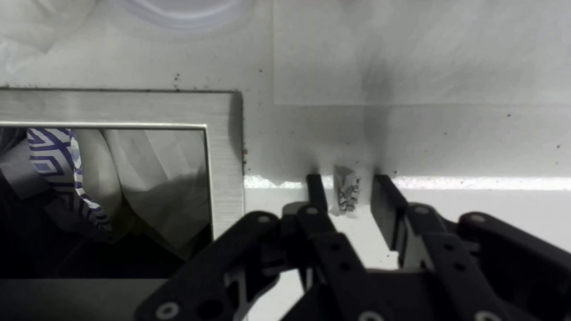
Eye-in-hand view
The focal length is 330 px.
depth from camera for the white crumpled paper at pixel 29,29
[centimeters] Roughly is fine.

I'd say 11 cm.

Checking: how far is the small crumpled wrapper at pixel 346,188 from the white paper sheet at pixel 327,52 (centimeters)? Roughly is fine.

About 7 cm, straight-line.

